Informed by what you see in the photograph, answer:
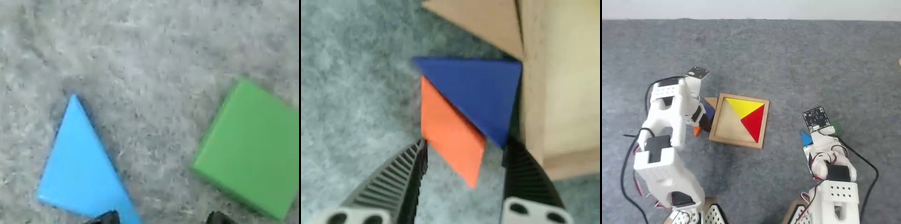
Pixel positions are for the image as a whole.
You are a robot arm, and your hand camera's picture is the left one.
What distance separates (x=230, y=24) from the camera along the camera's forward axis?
170 mm

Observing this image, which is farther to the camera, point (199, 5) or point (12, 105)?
point (199, 5)

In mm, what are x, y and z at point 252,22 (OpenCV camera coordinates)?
(37, -32, 172)

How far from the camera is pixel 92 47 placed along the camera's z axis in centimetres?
15.7

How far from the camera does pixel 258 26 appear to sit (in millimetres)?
173

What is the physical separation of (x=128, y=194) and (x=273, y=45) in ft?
0.250

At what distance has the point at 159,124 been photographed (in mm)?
157

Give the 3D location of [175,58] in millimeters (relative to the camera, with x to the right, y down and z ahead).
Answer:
(9, -18, 163)

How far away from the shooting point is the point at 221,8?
171mm

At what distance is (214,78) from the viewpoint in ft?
0.541

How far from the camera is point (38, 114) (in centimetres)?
14.9

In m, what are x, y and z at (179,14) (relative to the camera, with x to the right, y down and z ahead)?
(0.010, -0.034, 0.166)

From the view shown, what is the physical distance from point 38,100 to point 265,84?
0.080 metres

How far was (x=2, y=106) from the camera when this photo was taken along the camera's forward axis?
5.78 inches

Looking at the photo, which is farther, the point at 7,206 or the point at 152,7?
the point at 152,7

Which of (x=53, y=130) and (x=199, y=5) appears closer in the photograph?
(x=53, y=130)

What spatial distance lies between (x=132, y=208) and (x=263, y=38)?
0.079 m

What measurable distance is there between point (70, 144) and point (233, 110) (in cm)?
5.4

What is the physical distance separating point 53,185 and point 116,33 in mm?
56

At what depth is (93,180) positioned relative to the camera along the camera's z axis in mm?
141

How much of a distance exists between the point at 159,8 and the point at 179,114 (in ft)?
0.124
